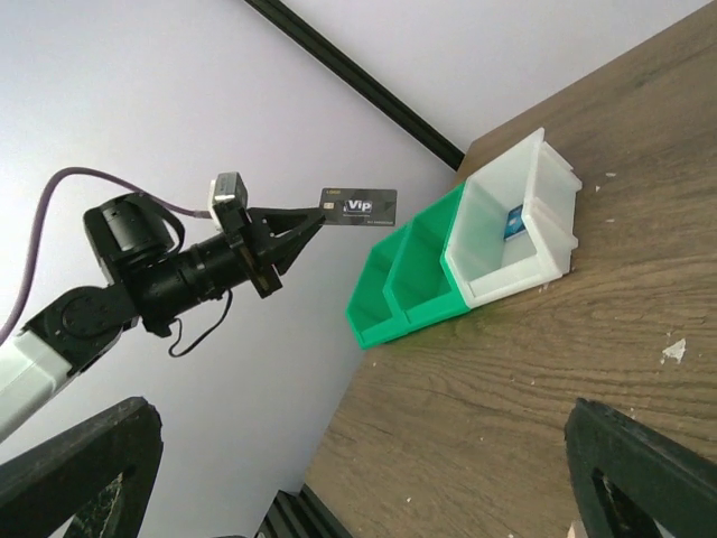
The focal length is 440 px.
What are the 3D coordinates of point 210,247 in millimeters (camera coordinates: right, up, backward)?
(-146, 22, -436)

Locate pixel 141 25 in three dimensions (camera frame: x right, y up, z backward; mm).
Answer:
(-361, 410, -728)

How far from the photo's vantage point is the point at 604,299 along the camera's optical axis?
38.5 centimetres

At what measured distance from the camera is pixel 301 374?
30.04 inches

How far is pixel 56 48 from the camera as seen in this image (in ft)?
2.206

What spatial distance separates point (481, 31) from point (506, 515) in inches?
25.72

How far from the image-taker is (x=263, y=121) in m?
0.793

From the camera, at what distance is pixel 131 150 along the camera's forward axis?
69.8 centimetres

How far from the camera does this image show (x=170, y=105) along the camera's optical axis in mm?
732

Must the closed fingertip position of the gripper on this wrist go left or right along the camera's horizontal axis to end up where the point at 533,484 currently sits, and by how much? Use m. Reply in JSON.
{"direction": "right", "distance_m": 0.138}

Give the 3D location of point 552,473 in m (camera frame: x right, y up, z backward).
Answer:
(0.151, -0.157, -0.333)

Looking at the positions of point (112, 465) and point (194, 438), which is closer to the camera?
point (112, 465)

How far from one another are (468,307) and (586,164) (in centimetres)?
22.6

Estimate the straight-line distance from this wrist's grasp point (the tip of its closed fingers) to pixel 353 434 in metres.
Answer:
0.569

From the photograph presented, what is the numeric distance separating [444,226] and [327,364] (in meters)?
0.323

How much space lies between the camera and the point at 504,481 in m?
0.365

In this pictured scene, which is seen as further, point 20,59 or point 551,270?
point 20,59

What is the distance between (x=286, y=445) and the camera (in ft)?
2.422

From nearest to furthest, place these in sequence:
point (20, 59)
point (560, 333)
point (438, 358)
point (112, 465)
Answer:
point (112, 465), point (560, 333), point (438, 358), point (20, 59)

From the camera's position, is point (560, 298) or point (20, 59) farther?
point (20, 59)

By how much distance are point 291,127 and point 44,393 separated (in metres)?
0.602

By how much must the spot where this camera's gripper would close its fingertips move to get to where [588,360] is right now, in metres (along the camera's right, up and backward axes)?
(0.193, -0.042, -0.268)

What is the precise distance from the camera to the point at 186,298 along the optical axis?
430mm

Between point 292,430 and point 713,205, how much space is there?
0.650m

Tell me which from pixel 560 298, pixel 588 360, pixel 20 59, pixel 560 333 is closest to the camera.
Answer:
pixel 588 360

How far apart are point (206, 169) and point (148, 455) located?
0.715 metres

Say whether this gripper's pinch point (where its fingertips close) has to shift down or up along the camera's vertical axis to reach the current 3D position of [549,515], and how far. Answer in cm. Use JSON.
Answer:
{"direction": "down", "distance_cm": 14.5}
